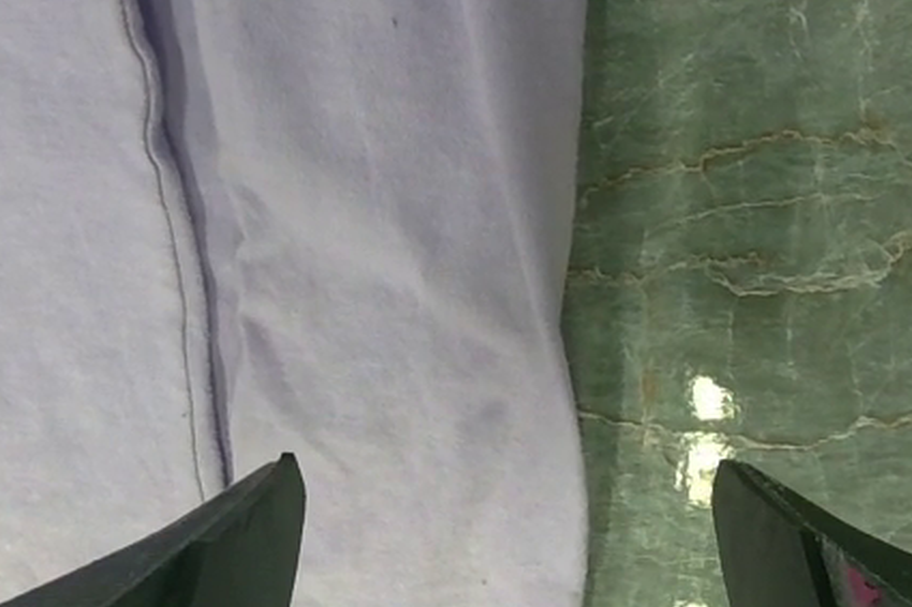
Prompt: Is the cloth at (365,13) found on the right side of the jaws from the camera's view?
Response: no

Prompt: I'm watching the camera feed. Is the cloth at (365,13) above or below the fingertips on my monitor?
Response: above

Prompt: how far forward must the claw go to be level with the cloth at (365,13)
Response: 8.6cm

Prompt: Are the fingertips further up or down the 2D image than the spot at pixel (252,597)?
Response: up

